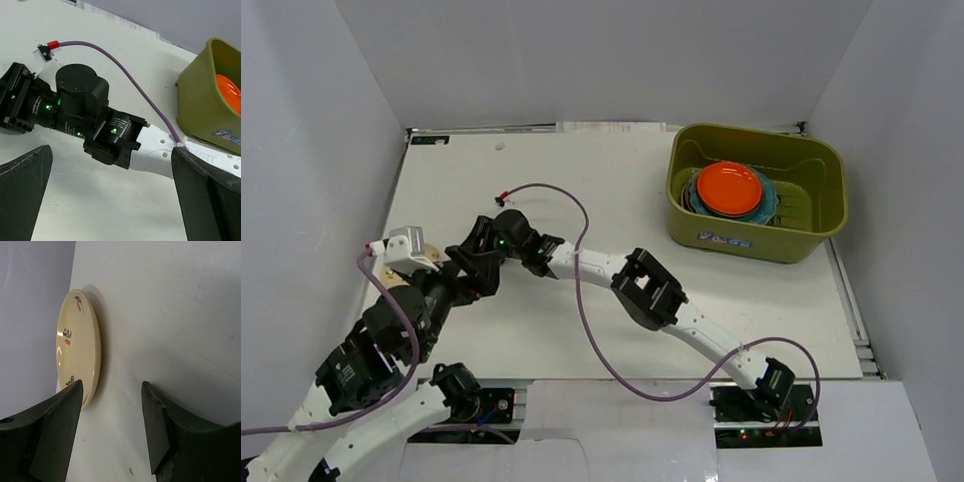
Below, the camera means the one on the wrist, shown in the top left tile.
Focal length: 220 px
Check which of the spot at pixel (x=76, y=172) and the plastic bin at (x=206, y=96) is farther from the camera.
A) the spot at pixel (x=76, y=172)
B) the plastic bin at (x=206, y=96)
B)
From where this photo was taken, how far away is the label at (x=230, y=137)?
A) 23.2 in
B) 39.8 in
A)
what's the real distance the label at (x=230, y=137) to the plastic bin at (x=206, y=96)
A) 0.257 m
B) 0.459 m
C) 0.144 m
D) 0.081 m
C)
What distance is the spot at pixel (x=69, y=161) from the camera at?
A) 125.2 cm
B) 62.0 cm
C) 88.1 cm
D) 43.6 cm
D)
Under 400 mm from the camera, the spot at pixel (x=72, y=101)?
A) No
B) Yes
B)
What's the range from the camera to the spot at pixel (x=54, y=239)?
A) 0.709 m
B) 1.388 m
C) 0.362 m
C)
